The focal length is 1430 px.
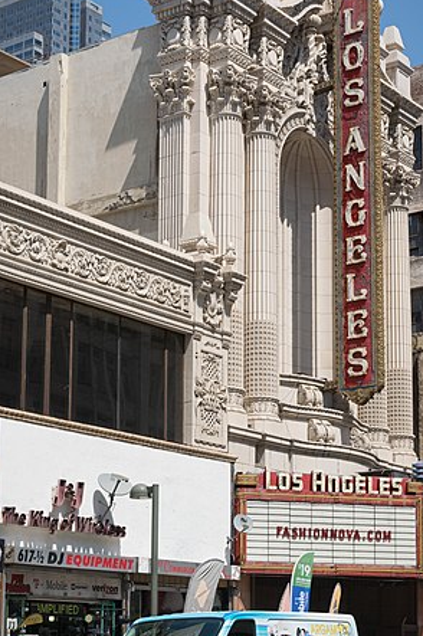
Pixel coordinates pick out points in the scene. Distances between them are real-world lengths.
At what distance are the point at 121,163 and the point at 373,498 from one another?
12.3 meters

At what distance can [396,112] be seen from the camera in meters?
46.9

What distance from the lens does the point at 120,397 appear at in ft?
108

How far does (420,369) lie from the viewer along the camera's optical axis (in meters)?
47.3

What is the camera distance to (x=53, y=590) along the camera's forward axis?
101ft

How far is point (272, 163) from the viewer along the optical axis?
40294mm

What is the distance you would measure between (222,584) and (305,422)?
724 cm

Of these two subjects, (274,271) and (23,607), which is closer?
(23,607)

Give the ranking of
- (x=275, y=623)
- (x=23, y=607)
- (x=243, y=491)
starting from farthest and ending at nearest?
(x=243, y=491) > (x=23, y=607) > (x=275, y=623)

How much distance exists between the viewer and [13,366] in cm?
3026

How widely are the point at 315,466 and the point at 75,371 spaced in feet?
35.6

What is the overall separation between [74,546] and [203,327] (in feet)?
24.1

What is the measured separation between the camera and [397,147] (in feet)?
155

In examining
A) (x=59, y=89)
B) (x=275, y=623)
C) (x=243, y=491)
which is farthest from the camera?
(x=59, y=89)

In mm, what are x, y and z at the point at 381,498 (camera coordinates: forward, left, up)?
(38115, -4550, -4818)

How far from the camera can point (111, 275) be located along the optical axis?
3310 cm

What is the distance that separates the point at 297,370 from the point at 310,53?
31.3 ft

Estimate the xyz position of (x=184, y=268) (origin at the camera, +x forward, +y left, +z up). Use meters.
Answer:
(35.40, 0.66, 1.23)

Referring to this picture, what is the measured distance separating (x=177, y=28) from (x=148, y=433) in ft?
41.4

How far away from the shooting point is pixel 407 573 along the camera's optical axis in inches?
1490

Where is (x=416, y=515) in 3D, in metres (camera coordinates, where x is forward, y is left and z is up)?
(38.11, -5.47, -5.28)

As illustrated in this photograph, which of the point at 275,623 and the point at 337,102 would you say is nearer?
the point at 275,623

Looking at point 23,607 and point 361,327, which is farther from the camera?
point 361,327
